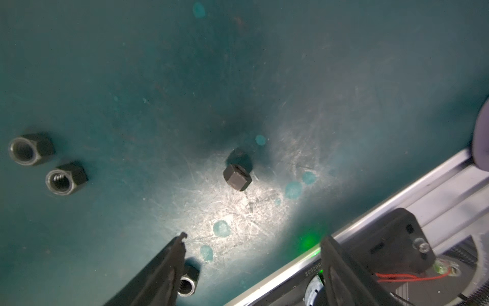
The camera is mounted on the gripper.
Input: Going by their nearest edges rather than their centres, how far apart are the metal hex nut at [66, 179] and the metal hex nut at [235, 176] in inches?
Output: 4.6
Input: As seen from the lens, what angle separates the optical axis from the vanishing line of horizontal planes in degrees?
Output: 77
